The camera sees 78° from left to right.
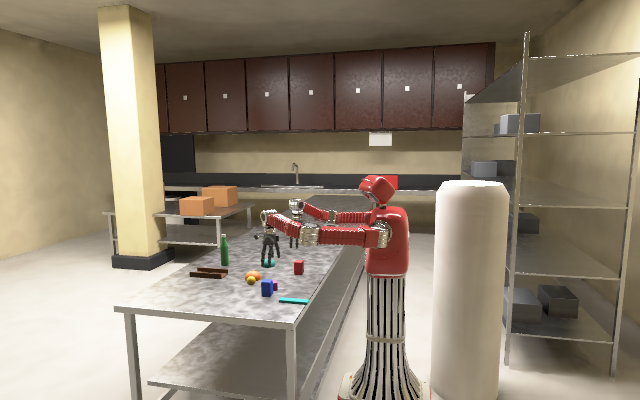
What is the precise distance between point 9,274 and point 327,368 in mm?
4822

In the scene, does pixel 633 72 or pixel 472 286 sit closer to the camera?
pixel 472 286

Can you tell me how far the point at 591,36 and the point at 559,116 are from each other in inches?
48.89

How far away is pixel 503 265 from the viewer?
2447 mm

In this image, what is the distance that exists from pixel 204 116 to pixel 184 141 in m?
0.726

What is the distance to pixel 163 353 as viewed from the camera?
320.7 centimetres

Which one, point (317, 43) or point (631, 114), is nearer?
point (631, 114)

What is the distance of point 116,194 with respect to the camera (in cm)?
528.7

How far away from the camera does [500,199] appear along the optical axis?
233.7 centimetres

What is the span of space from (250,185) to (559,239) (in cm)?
491.0

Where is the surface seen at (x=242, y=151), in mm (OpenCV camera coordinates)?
(-1668, -1044, 8470)

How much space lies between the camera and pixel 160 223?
18.238 feet

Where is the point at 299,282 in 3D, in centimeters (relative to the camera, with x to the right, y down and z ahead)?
(-12.4, 50.0, 238.7)

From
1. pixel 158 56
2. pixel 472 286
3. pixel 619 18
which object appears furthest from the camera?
pixel 158 56

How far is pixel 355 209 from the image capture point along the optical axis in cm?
490.0

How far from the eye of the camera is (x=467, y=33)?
6397 millimetres

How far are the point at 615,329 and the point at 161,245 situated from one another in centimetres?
517.8

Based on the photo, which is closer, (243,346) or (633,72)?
(243,346)

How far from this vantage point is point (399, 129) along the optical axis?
673.2 centimetres

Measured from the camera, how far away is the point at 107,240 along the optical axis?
22.879ft

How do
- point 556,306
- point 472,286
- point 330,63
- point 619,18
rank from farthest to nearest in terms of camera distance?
point 330,63
point 619,18
point 556,306
point 472,286

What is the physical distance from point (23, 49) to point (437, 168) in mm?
7268

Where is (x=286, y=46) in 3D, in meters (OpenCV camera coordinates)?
(-0.607, -2.780, 7.127)
